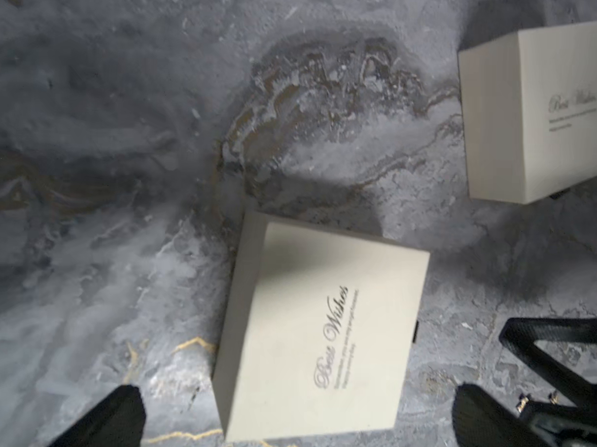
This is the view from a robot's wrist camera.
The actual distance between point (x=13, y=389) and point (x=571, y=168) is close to 27.7 centimetres.
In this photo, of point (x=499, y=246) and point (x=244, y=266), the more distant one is point (x=499, y=246).
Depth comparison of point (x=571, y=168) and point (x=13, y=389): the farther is point (x=571, y=168).
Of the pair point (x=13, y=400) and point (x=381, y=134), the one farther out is point (x=381, y=134).
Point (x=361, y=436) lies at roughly 19.5 centimetres from the camera.
